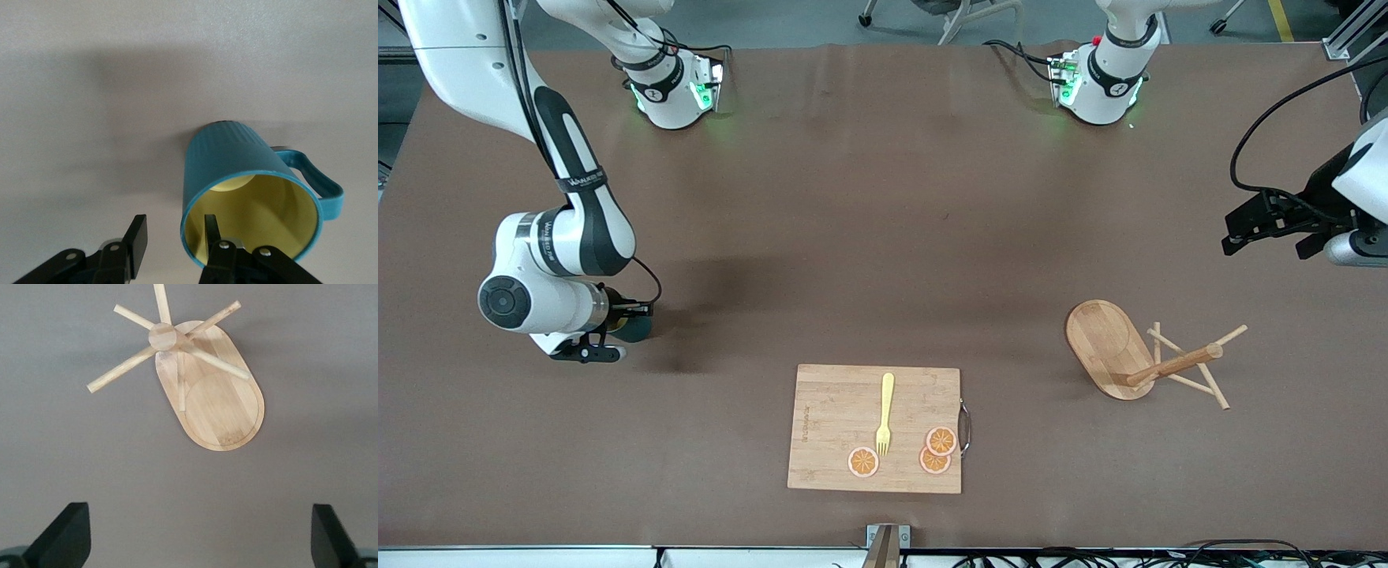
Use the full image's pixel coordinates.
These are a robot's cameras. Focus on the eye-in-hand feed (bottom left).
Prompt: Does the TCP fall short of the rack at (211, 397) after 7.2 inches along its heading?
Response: Yes

